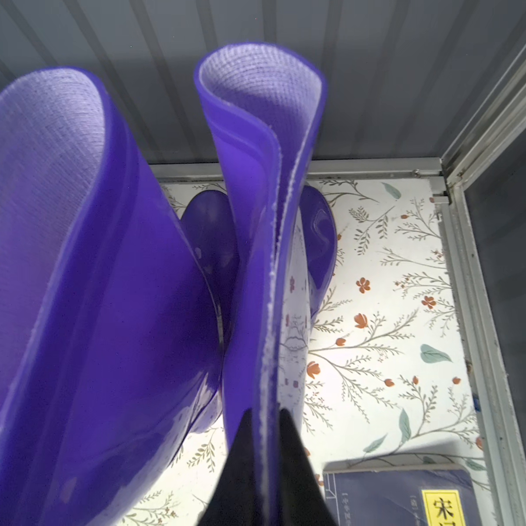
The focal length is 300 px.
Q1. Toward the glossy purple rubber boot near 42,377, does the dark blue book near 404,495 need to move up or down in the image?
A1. up

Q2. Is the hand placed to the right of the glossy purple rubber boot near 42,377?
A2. Yes

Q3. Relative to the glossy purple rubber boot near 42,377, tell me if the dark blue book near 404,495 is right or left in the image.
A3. right

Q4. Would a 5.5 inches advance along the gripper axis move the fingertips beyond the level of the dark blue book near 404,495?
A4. Yes

